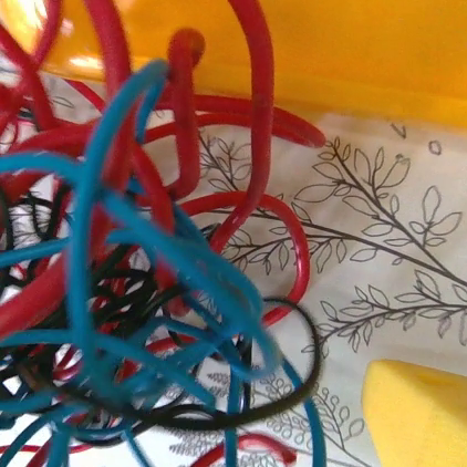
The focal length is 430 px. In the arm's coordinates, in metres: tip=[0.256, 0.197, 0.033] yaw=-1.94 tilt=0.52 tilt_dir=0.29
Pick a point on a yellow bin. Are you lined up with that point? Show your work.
Yellow bin: at (393, 35)
Going straight down, the gripper lands at: (201, 353)
Offset right in the picture ≈ 0.045 m
Offset up in the picture ≈ 0.074 m
Picture right, in the arm's axes = (cos(yaw), sin(yaw)) = (cos(-1.94), sin(-1.94)) = (-0.361, -0.933)
Picture up, in the arm's axes = (-sin(yaw), cos(yaw)) = (0.933, -0.361)
Move = offset right × picture right + offset up × picture up = 0.045 × (-0.361, -0.933) + 0.074 × (0.933, -0.361) = (0.053, -0.069) m
Target = tip + move = (0.256, 0.197) + (0.053, -0.069) = (0.309, 0.128) m
Distance to move = √(0.053² + (-0.069)²) = 0.087 m
Lined up (within 0.02 m)? 0.087 ≥ 0.02, so no
